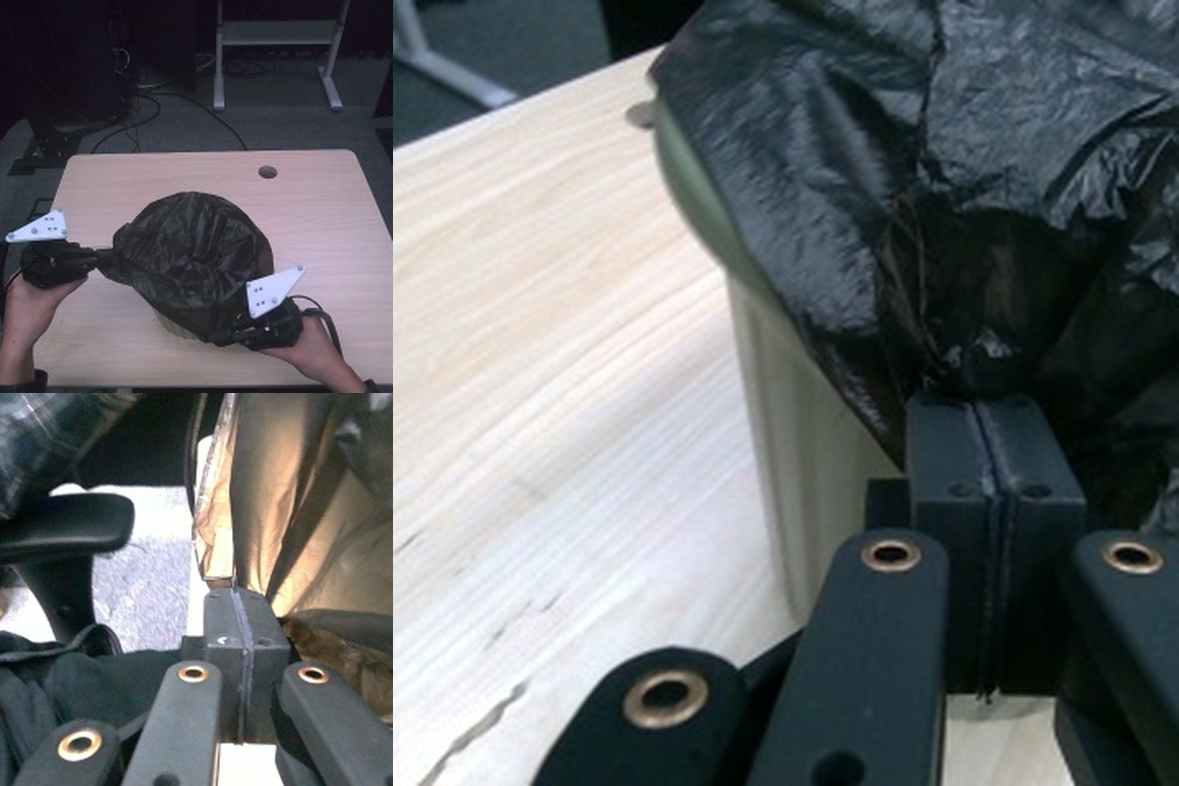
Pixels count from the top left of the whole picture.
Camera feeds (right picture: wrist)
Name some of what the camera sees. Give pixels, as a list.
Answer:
- film [1124,211]
- bin wall [773,443]

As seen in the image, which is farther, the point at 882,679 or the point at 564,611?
the point at 564,611

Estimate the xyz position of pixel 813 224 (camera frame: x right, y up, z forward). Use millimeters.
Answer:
(5, 29, 122)

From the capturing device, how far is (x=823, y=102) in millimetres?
127

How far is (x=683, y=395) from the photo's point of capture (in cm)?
36.7

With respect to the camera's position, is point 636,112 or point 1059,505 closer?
point 1059,505

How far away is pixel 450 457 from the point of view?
13.43 inches

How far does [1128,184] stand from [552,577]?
0.880ft

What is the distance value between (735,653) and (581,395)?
155mm

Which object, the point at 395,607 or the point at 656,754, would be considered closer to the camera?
the point at 656,754

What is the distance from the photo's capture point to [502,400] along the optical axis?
0.363 m

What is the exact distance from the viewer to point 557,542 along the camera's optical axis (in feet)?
1.021

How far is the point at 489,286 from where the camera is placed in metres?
0.420

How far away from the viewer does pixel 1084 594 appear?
2.56 inches

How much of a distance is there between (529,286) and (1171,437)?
381 mm

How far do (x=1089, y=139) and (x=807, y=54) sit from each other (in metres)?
0.060

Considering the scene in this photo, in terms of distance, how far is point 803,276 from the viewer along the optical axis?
0.122 metres

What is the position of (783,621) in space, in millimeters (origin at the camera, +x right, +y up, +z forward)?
(0, -90, 284)
